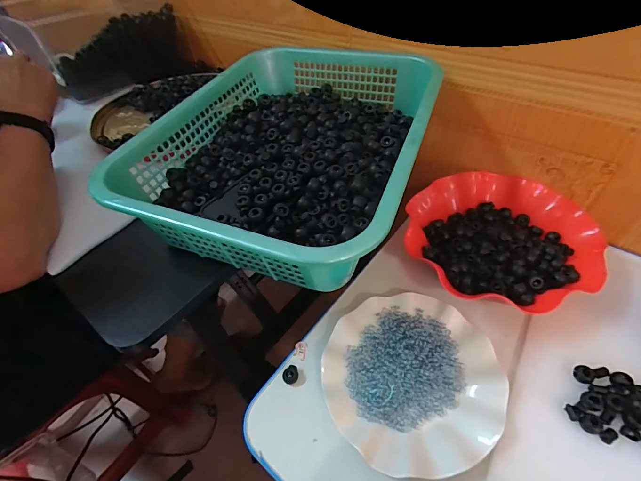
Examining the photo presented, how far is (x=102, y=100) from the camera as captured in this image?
0.652 m

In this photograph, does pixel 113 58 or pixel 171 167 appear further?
pixel 113 58

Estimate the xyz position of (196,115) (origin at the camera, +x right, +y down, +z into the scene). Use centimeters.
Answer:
(-16.0, -16.1, 43.4)

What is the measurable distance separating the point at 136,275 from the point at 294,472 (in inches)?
10.55

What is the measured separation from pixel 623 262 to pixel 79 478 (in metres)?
0.935

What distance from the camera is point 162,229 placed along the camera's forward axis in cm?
34.5

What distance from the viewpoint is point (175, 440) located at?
920 millimetres

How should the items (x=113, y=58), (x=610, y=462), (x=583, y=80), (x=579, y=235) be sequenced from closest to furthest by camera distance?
(x=610, y=462) < (x=583, y=80) < (x=579, y=235) < (x=113, y=58)

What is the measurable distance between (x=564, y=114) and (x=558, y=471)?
385mm

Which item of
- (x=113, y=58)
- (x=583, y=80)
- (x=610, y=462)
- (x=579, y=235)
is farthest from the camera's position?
(x=113, y=58)

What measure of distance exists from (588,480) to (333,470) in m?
0.223

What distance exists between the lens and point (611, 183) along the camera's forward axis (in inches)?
16.74

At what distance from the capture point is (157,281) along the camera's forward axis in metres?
0.391

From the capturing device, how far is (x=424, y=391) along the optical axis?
35.1cm

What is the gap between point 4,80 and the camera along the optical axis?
1.475ft

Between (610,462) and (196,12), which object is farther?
(196,12)

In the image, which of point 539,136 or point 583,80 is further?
point 539,136

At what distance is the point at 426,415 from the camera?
342 mm

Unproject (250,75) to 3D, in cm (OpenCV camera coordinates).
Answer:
(-10.8, -25.6, 52.0)

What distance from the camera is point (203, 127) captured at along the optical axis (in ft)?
1.467

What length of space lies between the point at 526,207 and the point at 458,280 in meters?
0.180

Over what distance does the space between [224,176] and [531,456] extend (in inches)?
16.90

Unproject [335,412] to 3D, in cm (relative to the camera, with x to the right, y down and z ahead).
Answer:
(1.5, 17.2, 33.6)
